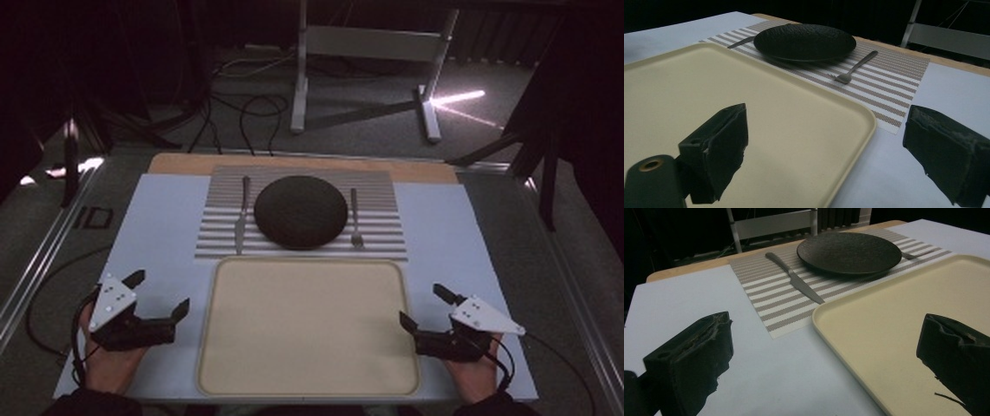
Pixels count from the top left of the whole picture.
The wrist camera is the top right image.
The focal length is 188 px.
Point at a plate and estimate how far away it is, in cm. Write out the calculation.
Position in the image: (805, 40)
Edges: (753, 43), (855, 43)
Size in the image = 855 - 753 = 102 px
Actual size ~ 20.3 cm
Depth = focal length * actual size / size in the image = 188 * 20.3 / 102 = 37.4 cm
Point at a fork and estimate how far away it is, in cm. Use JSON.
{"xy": [853, 68], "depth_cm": 33.4}
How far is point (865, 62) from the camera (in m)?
0.362
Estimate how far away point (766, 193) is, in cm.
15.8
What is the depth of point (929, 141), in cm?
7.5
